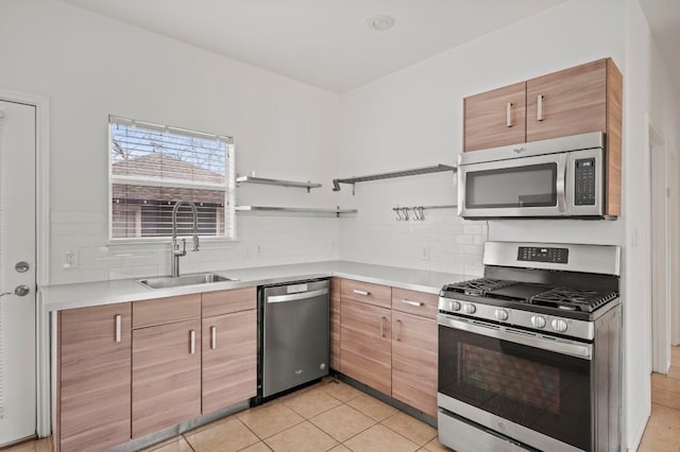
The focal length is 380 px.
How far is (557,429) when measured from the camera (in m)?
1.81

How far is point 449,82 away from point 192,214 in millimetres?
2383

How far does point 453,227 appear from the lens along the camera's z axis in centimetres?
306

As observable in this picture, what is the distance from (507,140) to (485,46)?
986 millimetres

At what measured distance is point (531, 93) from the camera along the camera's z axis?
2.26 metres

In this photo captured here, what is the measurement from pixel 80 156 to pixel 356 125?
2.47 meters

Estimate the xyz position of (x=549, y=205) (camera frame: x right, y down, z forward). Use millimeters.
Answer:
(1183, -117, 2139)

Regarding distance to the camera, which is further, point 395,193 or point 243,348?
point 395,193

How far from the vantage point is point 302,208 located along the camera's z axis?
366cm

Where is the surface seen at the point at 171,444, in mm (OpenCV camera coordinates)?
(-1034, 1340, 2328)

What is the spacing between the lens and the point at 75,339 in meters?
2.00

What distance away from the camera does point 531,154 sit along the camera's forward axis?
2.22 m

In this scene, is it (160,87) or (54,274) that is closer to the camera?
(54,274)

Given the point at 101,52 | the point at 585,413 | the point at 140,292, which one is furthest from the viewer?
the point at 101,52

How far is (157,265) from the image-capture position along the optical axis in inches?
114

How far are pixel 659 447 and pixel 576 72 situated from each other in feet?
7.46

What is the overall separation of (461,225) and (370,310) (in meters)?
0.98

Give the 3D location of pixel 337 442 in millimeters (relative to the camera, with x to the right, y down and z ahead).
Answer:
(-16, 1340, 2340)

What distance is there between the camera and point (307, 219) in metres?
3.92

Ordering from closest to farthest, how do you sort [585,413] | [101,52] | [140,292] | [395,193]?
[585,413] → [140,292] → [101,52] → [395,193]

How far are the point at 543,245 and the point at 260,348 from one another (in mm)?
2060

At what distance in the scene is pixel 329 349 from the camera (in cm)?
322
